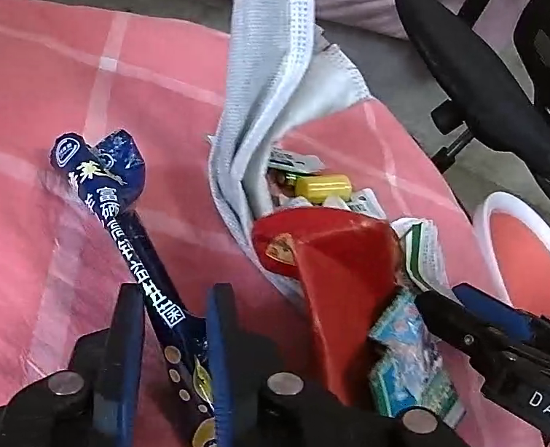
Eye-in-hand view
<question>Is it more than 25 centimetres from the camera to the point at (90, 303)? True or false?</question>
<answer>false</answer>
<question>So how far away from us is the long dark-blue snack wrapper @ (128, 218) in this picture, in cm? Answer "not visible" if you can't see it.</question>
<answer>approximately 13.4 centimetres</answer>
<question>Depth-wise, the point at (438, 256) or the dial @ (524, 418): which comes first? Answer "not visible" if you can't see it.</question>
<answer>not visible</answer>
<question>Which sits further from the lens, the point at (511, 28) or the point at (328, 316)?</question>
<answer>the point at (511, 28)</answer>
